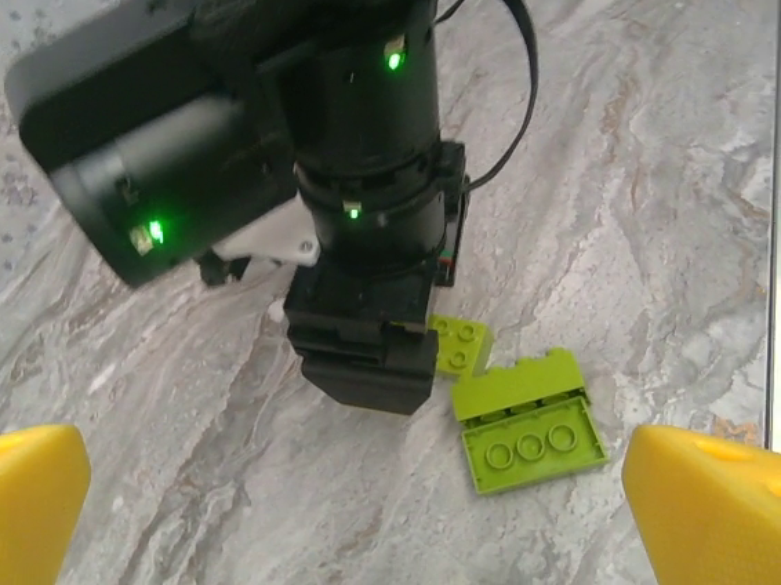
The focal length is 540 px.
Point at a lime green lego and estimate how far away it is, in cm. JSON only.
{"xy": [464, 340], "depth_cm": 30.2}
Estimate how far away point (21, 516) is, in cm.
7.7
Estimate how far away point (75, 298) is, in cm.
53.9
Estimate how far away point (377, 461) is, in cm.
31.1
